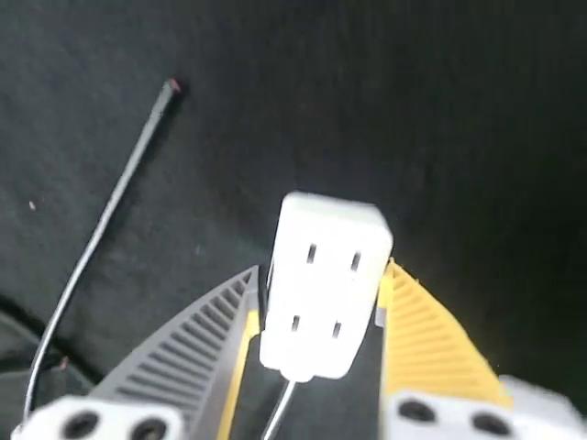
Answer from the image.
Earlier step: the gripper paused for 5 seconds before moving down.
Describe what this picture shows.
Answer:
A gripper with grey and yellow ribbed fingers is positioned around a white, slotted outlet block with a cord on a dark surface, with a thin grey cable lying to the left.
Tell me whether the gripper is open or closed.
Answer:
The gripper is partly open, with its fingers on either side of a white object.
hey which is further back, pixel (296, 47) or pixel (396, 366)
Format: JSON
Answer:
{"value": "pixel (296, 47)"}
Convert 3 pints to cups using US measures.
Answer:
3 US pints equal 6 US cups.
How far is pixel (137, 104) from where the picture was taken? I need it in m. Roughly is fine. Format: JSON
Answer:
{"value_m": 0.12}
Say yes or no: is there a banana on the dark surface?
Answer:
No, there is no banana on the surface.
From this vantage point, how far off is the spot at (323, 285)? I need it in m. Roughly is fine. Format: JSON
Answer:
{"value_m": 0.11}
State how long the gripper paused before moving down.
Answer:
5 seconds
